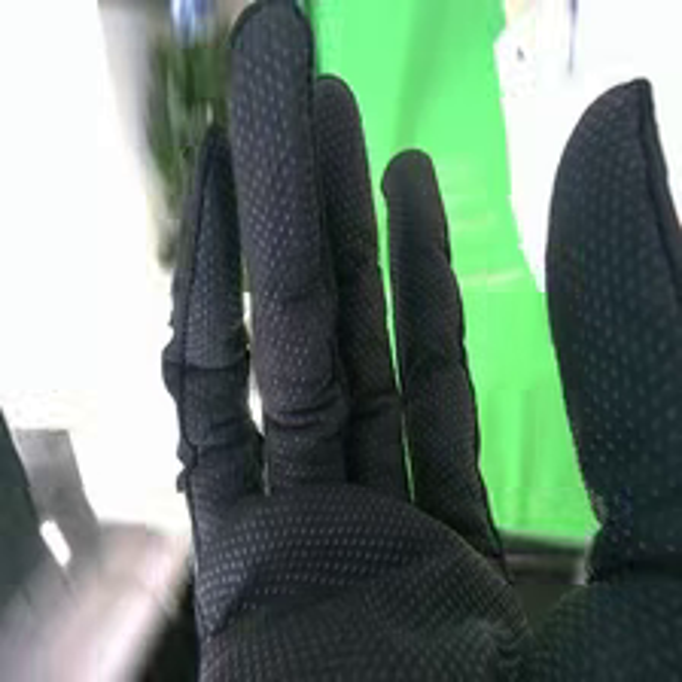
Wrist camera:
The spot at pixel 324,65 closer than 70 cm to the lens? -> no
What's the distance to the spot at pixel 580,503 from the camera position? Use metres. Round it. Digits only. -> 1.09
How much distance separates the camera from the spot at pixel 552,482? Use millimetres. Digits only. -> 1096
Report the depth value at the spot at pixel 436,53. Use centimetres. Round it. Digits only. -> 90
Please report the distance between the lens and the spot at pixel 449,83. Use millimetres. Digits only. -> 909
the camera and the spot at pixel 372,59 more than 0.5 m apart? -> yes
